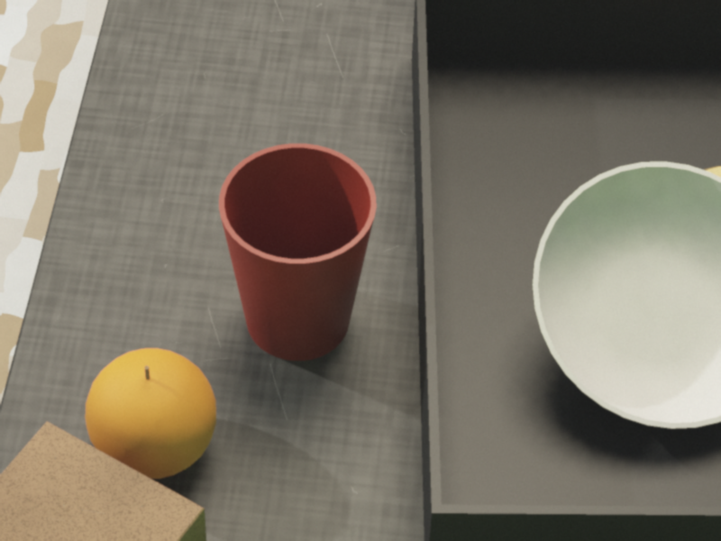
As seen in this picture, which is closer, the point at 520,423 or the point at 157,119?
the point at 520,423

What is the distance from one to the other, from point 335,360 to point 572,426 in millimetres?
145

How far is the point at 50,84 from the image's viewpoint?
2496mm

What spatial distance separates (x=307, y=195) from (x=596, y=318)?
0.18 meters

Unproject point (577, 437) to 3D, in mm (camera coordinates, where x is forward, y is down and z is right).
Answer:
(1238, 96, 125)

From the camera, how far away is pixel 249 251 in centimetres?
118.4

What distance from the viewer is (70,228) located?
133.2 centimetres

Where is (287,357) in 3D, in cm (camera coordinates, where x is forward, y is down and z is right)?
(127.0, 5.1, -4.3)

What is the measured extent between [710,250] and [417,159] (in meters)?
0.19

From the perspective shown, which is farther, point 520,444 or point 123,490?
point 520,444

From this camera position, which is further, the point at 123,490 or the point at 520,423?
the point at 520,423

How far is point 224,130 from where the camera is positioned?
1.39 m

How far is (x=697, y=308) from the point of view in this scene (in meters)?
1.27

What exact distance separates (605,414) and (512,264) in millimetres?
121

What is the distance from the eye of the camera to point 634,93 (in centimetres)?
140.9

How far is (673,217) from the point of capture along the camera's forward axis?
4.190ft

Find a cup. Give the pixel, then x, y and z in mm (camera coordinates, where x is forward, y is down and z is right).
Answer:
(297, 224), at (1274, -27, -37)

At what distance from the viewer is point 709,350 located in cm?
126.4
